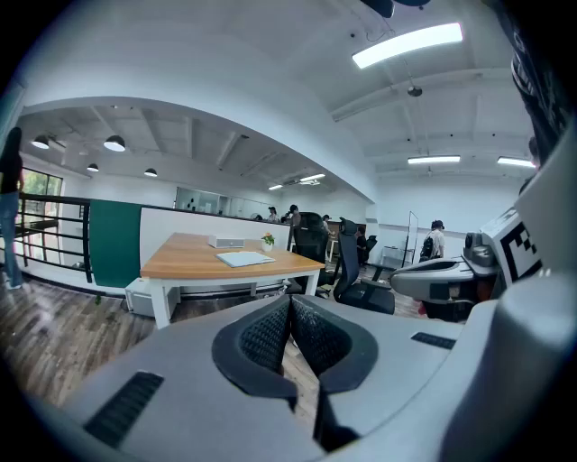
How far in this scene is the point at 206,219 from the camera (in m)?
1.367

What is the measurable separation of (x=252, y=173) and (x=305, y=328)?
22.362 ft

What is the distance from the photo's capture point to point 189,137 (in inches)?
137.32

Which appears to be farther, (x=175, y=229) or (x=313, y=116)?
(x=313, y=116)

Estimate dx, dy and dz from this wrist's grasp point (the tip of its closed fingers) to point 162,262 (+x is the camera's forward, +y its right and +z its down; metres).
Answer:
(0.376, -0.584, 0.093)

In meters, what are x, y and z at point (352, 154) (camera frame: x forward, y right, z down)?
(3.139, 1.696, -1.989)

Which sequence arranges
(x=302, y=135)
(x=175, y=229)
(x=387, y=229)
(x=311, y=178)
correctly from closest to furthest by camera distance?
1. (x=175, y=229)
2. (x=302, y=135)
3. (x=387, y=229)
4. (x=311, y=178)

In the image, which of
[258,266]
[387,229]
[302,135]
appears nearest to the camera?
[258,266]

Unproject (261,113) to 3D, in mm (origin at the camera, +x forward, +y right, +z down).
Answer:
(1632, -392, -1725)

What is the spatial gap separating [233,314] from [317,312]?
53 millimetres

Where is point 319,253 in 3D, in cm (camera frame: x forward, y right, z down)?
(149.5, 34.8, 25.8)

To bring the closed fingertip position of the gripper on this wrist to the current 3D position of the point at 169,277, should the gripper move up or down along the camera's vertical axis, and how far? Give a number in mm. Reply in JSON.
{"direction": "down", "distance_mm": 133}

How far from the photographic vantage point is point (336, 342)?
0.059 metres

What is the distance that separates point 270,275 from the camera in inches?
28.00

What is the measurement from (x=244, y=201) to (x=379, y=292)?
19.899 ft

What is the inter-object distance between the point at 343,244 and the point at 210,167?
6.296m

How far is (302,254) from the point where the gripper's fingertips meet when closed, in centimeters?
159.4

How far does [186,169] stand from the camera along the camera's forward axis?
183.00 inches

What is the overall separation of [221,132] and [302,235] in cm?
431.1

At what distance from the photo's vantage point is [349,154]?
3.050 metres

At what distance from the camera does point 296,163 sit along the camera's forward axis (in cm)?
508.8

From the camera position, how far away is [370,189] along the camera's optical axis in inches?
153.11

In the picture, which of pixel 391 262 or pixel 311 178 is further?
pixel 311 178

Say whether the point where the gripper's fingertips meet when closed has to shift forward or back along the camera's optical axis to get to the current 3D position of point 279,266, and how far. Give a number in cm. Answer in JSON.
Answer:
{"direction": "forward", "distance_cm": 67.2}

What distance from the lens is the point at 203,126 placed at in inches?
125.41

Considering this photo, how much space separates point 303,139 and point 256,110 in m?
0.924
